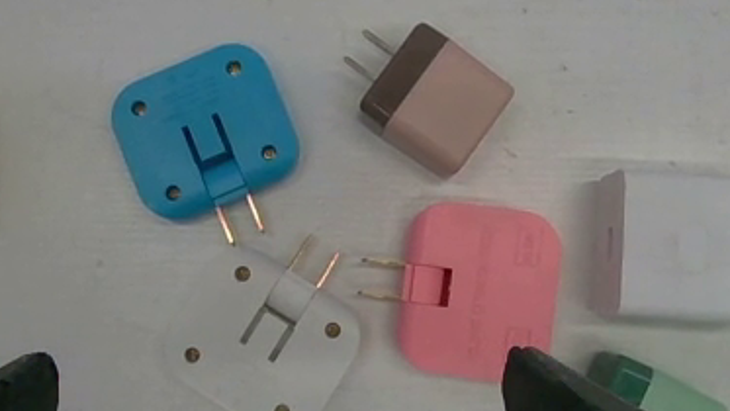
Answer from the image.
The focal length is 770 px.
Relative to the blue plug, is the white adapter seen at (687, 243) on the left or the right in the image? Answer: right
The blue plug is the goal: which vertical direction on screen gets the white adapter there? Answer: up
